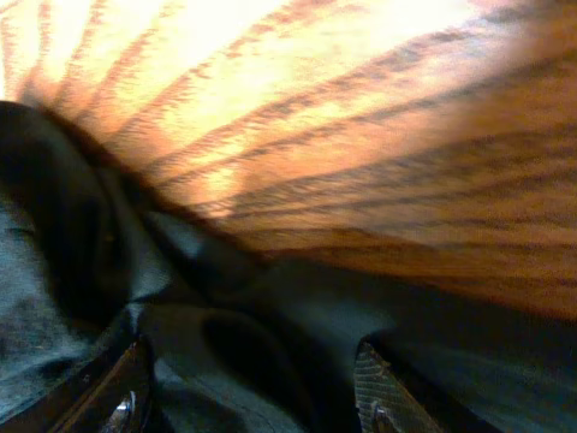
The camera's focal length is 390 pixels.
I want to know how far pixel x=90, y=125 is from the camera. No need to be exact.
Approximately 12 centimetres
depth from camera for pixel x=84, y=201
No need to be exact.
Approximately 10 centimetres
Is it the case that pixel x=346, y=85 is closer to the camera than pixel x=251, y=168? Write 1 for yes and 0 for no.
1
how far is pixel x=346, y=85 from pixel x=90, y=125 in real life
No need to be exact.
Approximately 9 centimetres
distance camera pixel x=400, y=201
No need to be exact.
Approximately 8 centimetres
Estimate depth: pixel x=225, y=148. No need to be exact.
Approximately 9 centimetres
